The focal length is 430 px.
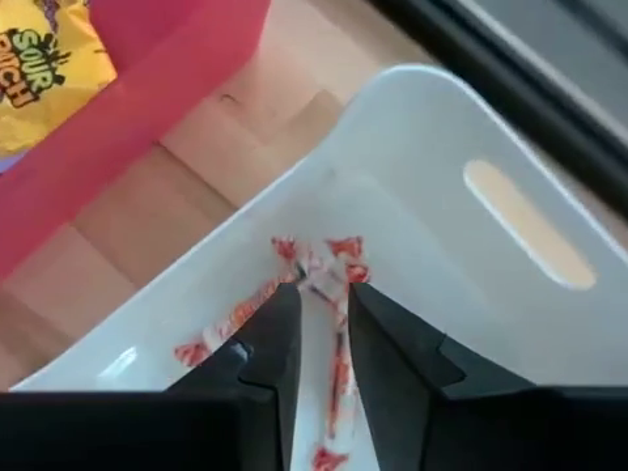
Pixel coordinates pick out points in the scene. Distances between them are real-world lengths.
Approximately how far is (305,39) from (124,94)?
10.9cm

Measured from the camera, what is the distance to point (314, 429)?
0.587ft

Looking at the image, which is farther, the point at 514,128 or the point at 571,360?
the point at 514,128

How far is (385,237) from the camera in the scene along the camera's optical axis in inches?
7.78

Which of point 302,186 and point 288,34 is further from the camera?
point 288,34

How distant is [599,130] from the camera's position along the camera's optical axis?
21.3 centimetres

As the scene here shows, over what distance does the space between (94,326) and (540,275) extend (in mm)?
185

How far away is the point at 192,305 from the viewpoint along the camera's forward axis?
0.179 meters

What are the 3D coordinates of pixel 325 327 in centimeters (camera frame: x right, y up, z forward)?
(0.5, -3.9, 18.3)

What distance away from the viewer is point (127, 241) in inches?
7.43

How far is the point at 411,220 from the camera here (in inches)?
7.80

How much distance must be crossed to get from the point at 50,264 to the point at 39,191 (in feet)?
0.159

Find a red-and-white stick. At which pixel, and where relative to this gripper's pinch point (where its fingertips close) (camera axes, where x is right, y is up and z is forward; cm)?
(335, 373), offset (0.4, -4.0, 7.0)

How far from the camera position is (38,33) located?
18.3 centimetres

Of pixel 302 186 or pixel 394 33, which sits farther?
pixel 394 33

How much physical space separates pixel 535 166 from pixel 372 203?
79 mm

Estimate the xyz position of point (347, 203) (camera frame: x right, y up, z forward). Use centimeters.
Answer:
(1.5, 1.5, 19.8)

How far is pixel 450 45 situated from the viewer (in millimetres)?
214
